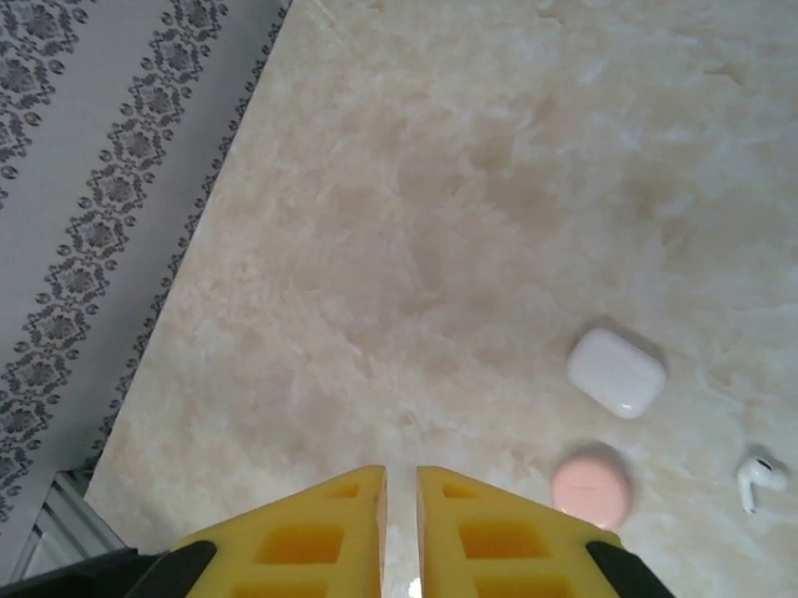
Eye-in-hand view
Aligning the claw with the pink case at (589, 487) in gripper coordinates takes 0.12 m right and 0.17 m down.
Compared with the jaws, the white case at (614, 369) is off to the right.
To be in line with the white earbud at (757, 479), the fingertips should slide 0.21 m right.
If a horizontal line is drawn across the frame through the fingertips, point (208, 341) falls above it.
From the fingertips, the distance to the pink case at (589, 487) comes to 0.26 m.
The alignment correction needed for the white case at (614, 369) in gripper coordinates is 0.14 m right and 0.11 m down.
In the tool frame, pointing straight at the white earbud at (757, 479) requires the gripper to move down.
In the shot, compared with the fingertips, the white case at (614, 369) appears higher.
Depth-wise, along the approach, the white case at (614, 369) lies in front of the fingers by 0.20 m.
